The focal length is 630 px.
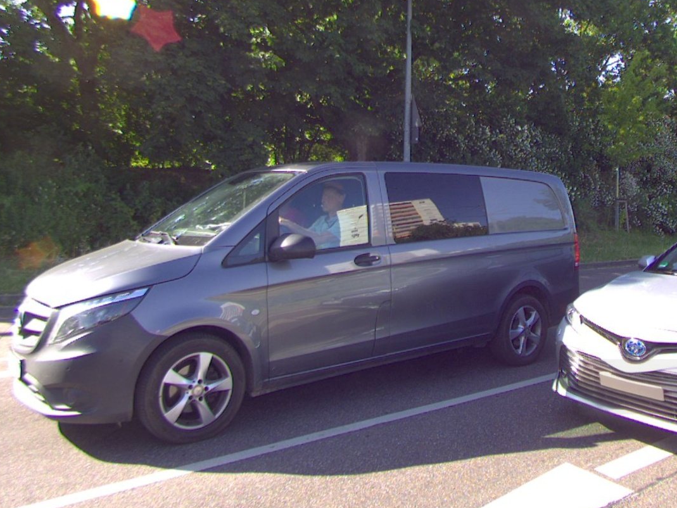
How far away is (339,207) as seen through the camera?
17.1ft

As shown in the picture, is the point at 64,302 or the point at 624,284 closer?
the point at 64,302

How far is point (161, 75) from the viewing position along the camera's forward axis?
39.4 ft

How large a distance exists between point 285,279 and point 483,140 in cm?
1775

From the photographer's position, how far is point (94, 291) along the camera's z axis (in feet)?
13.2

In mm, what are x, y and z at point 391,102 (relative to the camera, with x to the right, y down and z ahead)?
(1278, -3459, 14727)

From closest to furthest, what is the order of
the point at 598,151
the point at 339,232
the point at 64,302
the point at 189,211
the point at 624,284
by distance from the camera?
the point at 64,302
the point at 624,284
the point at 339,232
the point at 189,211
the point at 598,151

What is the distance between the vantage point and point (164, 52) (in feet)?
39.8

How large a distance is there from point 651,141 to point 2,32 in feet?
76.5

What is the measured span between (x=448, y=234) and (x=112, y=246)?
259 cm

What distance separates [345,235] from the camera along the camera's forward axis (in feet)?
16.8

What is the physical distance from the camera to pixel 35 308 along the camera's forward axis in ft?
14.4

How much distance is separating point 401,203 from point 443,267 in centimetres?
63

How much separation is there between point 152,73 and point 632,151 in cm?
1659

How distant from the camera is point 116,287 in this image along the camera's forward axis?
4042mm

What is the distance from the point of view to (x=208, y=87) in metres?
12.3

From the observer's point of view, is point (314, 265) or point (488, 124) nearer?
point (314, 265)

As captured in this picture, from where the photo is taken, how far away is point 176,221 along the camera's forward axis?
5.68 meters

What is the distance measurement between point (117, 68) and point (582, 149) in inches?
712

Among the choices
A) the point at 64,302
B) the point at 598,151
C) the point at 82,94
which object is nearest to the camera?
the point at 64,302

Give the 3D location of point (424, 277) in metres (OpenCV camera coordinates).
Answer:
(0.71, 0.19, 5.16)

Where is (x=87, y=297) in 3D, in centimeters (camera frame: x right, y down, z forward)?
(-150, 24, 408)

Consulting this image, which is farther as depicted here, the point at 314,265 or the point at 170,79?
the point at 170,79
